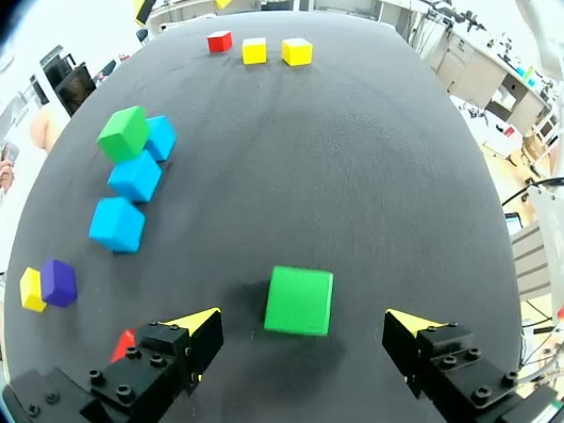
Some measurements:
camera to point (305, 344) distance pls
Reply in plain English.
4.4 inches.
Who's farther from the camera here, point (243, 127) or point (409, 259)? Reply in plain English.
Point (243, 127), I'd say.
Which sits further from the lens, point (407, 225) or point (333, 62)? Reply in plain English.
Point (333, 62) lies farther out.
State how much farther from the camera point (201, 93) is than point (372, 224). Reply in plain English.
Close to 3.3 inches.
